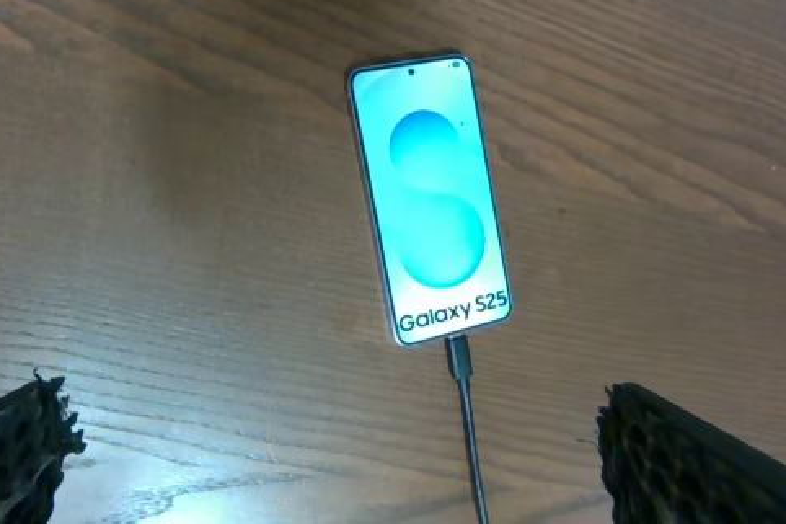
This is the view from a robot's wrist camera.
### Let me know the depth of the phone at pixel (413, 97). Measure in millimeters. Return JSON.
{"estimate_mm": 274}

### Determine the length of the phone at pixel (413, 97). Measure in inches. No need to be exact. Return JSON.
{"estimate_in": 6}

